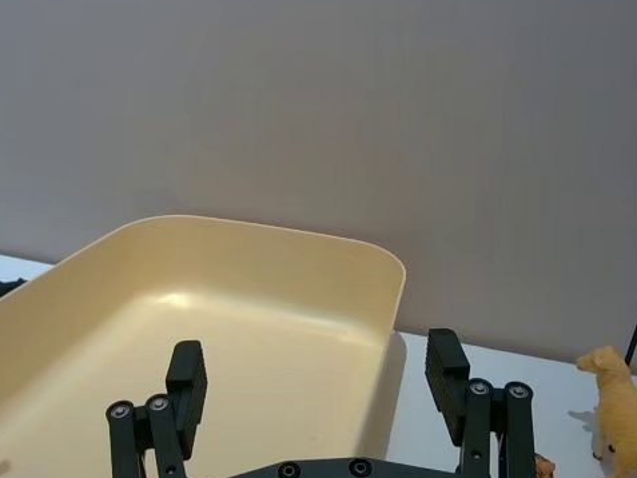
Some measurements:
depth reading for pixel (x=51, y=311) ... 38.0 cm
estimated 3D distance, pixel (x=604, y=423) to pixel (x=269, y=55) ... 35.3 cm
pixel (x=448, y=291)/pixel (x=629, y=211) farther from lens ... pixel (x=448, y=291)
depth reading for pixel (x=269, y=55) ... 41.9 cm
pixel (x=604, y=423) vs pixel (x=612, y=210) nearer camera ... pixel (x=604, y=423)
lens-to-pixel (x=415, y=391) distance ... 39.6 cm
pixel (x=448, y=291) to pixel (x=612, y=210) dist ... 14.1 cm
